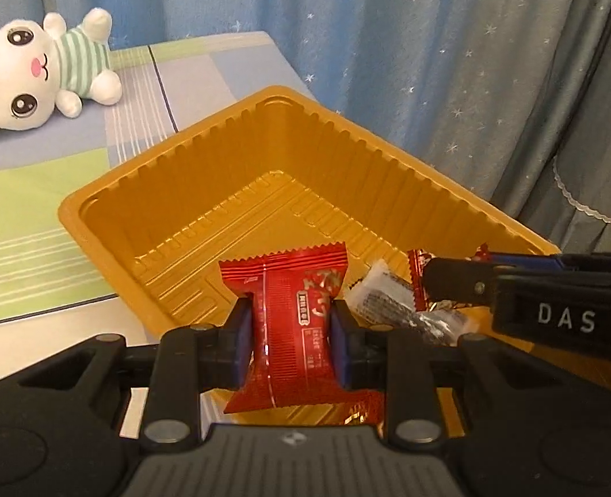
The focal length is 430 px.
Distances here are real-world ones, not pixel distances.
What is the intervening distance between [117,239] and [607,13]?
1151 mm

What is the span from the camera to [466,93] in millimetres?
1035

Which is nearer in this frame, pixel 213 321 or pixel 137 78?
pixel 213 321

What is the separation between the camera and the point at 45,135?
38.6 centimetres

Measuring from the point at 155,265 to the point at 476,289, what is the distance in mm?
226

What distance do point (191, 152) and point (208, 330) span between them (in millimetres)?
222

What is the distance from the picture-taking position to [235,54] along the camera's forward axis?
52.7cm

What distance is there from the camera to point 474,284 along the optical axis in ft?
0.514

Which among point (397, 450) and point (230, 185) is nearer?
point (397, 450)

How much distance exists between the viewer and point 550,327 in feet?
0.368

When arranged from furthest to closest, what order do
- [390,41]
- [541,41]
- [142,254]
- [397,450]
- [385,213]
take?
1. [541,41]
2. [390,41]
3. [385,213]
4. [142,254]
5. [397,450]

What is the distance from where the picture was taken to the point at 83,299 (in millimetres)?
279

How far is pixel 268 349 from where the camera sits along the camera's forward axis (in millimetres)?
140

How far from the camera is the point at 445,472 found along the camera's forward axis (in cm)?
5.4

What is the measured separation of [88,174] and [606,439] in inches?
15.96

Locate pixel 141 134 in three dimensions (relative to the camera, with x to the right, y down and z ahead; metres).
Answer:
(-0.165, -0.113, 0.401)

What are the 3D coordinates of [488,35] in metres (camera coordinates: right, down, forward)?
(0.461, -0.513, 0.902)

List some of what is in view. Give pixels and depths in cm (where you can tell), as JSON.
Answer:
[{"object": "tray", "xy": [213, 162], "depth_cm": 32.1}, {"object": "clear dark-printed wrapper", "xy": [385, 298]}, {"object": "plush rabbit", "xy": [34, 82], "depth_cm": 35.2}, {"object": "checked tablecloth", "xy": [17, 237], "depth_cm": 30.2}]
